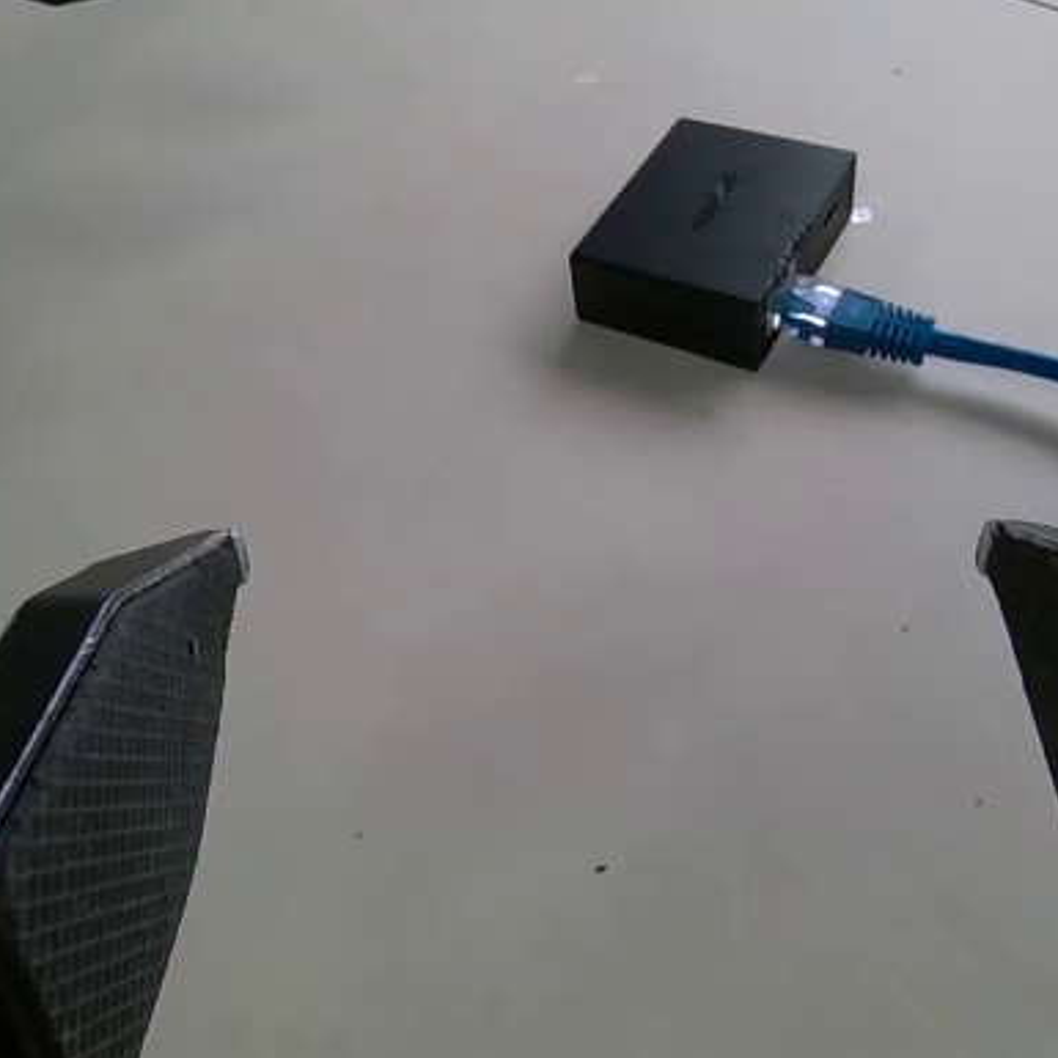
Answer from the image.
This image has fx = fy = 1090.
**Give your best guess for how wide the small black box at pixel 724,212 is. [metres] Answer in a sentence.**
The physical width of the small black box at pixel 724,212 comes out to 0.047 metres.

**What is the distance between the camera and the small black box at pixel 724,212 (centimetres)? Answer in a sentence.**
The estimated depth of the small black box at pixel 724,212 from the camera is 23.5 centimetres.

